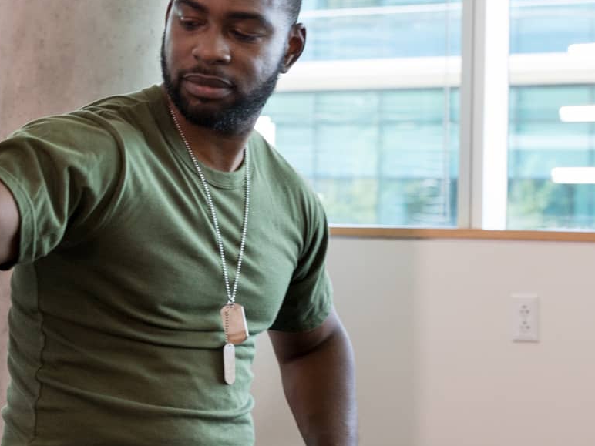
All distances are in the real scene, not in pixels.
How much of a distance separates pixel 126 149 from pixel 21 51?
1.86 metres

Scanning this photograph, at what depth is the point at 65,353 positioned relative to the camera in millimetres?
1626

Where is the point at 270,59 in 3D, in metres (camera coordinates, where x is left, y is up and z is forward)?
(0.03, 0.19, 1.79)

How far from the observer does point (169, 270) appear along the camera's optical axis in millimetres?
1662

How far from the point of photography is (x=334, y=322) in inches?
82.8

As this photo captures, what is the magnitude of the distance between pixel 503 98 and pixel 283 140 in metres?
0.65

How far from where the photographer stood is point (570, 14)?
3925 millimetres

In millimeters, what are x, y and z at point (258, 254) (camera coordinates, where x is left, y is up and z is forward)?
(47, -37, 1803)

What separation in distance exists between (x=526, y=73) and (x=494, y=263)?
2.00 feet

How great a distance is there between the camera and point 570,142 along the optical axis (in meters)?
3.91

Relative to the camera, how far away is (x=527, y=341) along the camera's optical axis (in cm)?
358

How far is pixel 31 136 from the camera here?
5.10 ft

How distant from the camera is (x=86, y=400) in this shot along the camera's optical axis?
162 centimetres

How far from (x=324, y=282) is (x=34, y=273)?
21.1 inches

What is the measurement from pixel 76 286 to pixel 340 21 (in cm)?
267

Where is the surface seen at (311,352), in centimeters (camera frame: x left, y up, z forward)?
(-2, -18, 210)

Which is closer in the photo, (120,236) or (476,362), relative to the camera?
(120,236)

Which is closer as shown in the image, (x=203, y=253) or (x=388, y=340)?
(x=203, y=253)

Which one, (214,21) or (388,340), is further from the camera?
(388,340)

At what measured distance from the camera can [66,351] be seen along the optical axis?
1.63 m

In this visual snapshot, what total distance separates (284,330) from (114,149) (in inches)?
20.9
